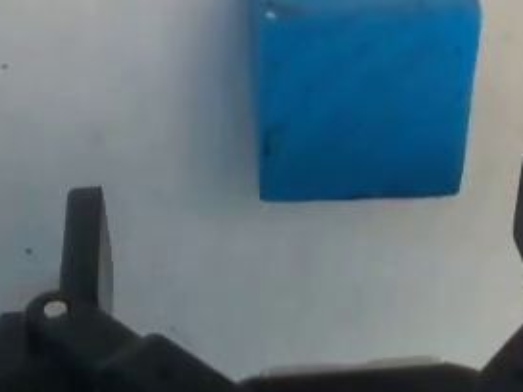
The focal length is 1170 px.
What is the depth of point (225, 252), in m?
0.36
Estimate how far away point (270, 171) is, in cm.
28.0
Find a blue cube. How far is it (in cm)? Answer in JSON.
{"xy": [366, 16], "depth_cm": 25.5}
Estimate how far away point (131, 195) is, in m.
0.34
